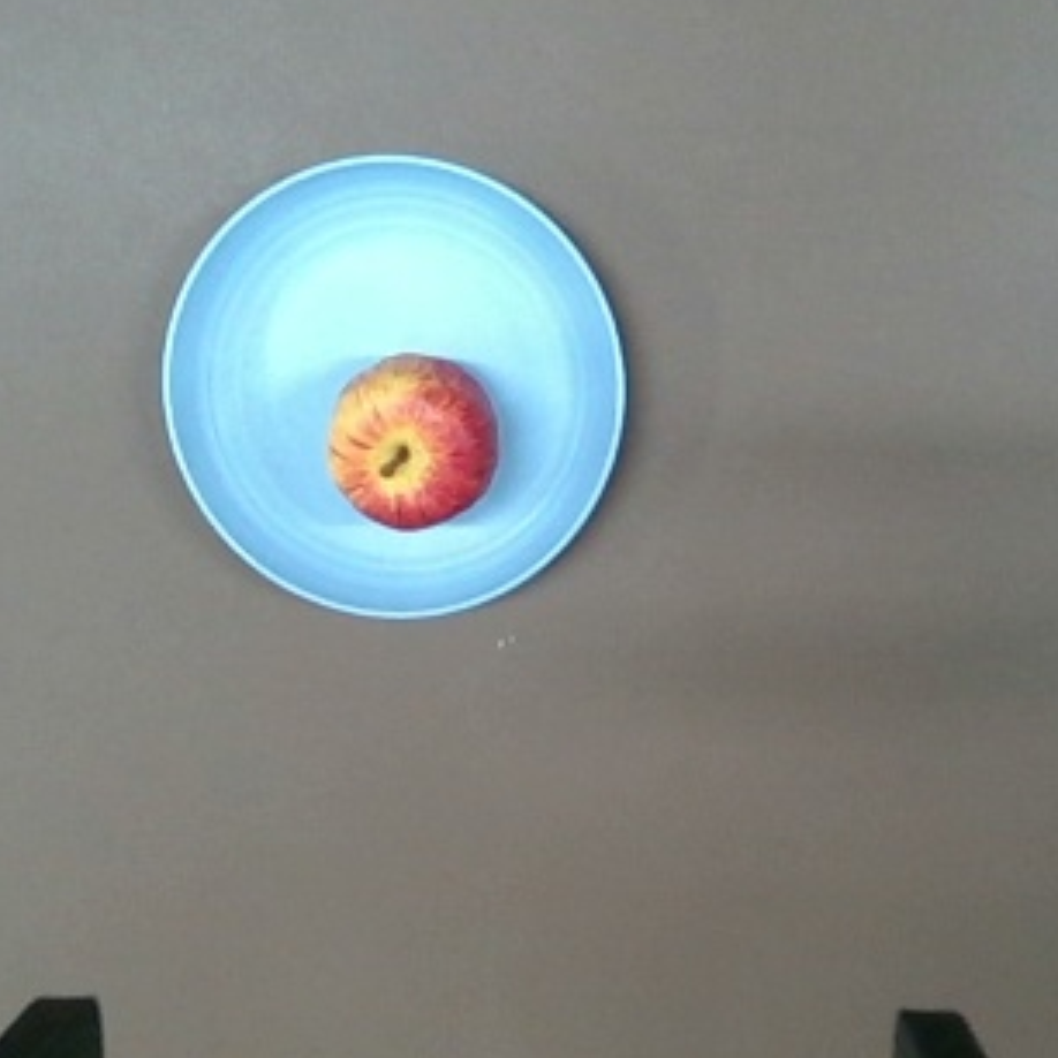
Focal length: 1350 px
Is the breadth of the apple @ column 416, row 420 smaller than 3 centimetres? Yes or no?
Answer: No.
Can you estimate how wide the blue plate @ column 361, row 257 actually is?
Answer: 19.9 centimetres.
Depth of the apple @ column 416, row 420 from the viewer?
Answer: 54.1 centimetres.
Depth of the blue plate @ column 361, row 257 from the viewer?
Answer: 58.3 centimetres.
